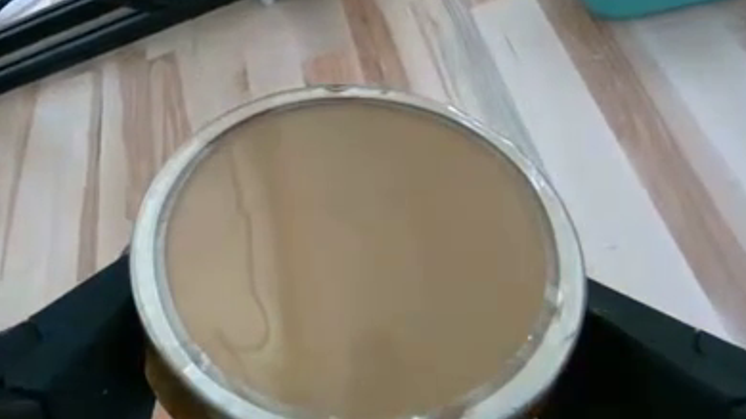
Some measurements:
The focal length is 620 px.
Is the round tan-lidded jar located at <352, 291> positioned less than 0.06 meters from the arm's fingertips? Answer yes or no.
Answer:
Yes
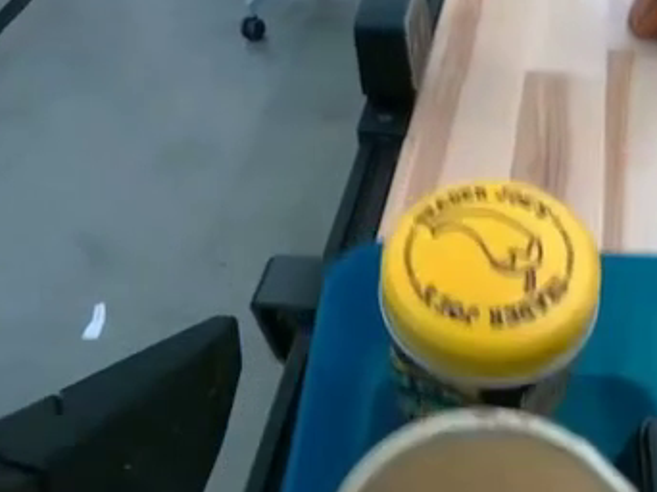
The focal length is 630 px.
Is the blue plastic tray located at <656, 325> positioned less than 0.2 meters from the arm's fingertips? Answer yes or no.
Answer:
Yes
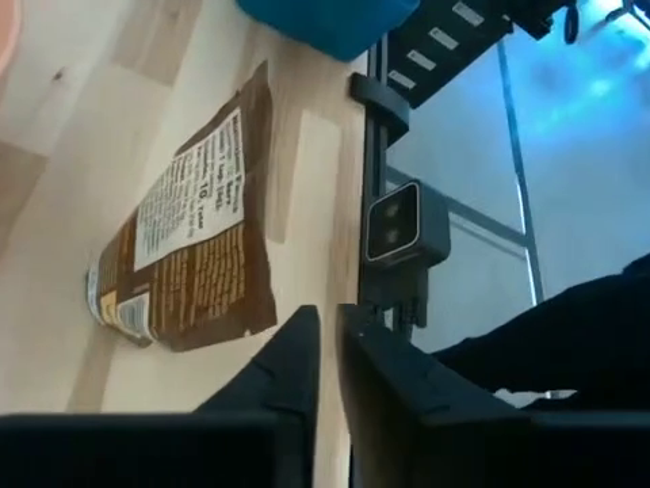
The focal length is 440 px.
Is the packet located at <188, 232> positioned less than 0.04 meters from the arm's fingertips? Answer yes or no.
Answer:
No
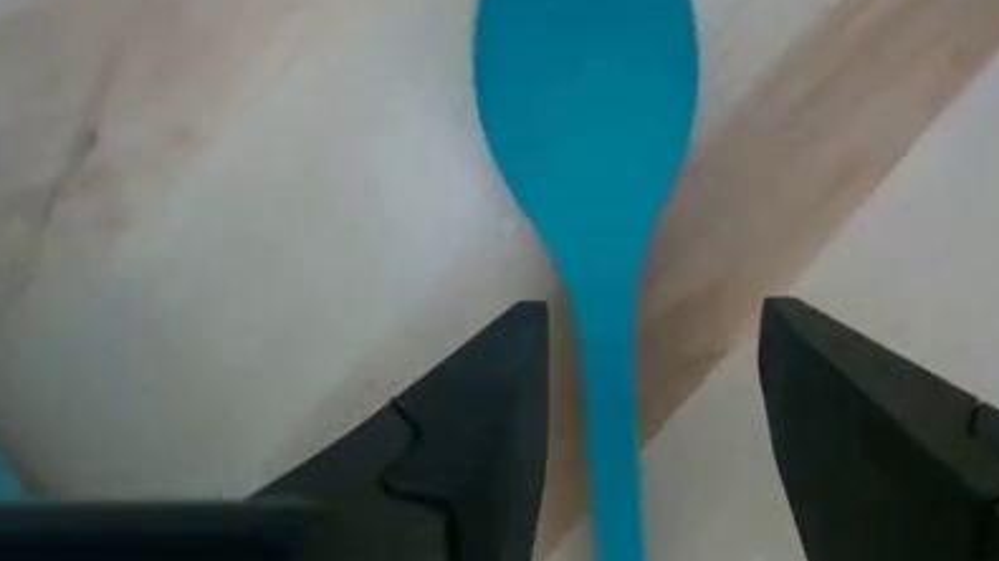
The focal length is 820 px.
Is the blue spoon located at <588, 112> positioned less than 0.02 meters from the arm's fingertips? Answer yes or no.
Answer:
No
